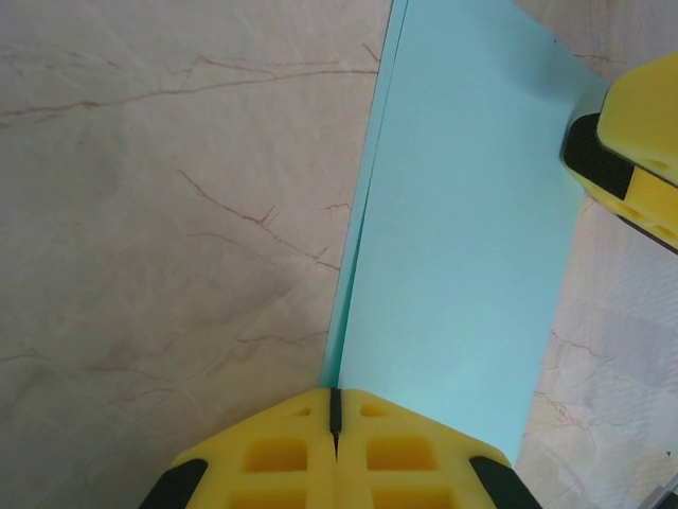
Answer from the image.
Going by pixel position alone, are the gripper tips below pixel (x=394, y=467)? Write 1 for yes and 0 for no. 0
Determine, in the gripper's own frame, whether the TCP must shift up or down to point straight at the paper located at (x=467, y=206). up
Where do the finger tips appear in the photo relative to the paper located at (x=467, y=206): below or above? below
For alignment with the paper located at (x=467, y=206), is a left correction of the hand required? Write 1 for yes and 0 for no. 0
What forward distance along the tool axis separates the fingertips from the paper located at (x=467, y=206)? approx. 3 cm
